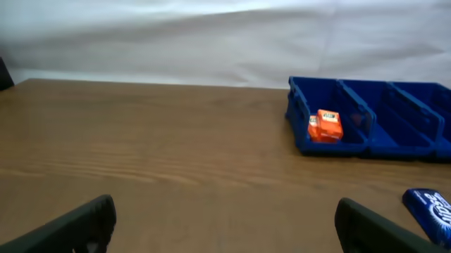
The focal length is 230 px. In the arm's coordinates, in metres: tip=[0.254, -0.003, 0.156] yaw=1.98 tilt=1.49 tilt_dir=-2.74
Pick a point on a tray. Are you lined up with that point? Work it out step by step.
Tray: at (331, 146)
Where the gripper would land if lowered vertically: below the picture
Gap right in the picture ≈ 0.166 m
Gap up in the picture ≈ 0.237 m
Picture right, in the arm's axes = (cos(yaw), sin(yaw)) = (cos(1.98), sin(1.98)) = (-0.398, 0.917)
Picture up, in the arm's axes = (-sin(yaw), cos(yaw)) = (-0.917, -0.398)
Move = gap right × picture right + gap up × picture up = 0.166 × (-0.398, 0.917) + 0.237 × (-0.917, -0.398) = (-0.283, 0.058) m
Target = tip + move = (0.254, -0.003) + (-0.283, 0.058) = (-0.029, 0.055) m
Distance to move = √((-0.283)² + 0.058²) = 0.289 m
Lined up (within 0.02 m)? 0.289 ≥ 0.02, so no
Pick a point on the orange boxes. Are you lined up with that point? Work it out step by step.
Orange boxes: at (325, 126)
Where the gripper would land if lowered vertically: below the picture
Gap right in the picture ≈ 0.161 m
Gap up in the picture ≈ 0.266 m
Picture right, in the arm's axes = (cos(yaw), sin(yaw)) = (cos(1.98), sin(1.98)) = (-0.398, 0.917)
Picture up, in the arm's axes = (-sin(yaw), cos(yaw)) = (-0.917, -0.398)
Move = gap right × picture right + gap up × picture up = 0.161 × (-0.398, 0.917) + 0.266 × (-0.917, -0.398) = (-0.308, 0.042) m
Target = tip + move = (0.254, -0.003) + (-0.308, 0.042) = (-0.054, 0.039) m
Distance to move = √((-0.308)² + 0.042²) = 0.311 m
Lined up (within 0.02 m)? 0.311 ≥ 0.02, so no
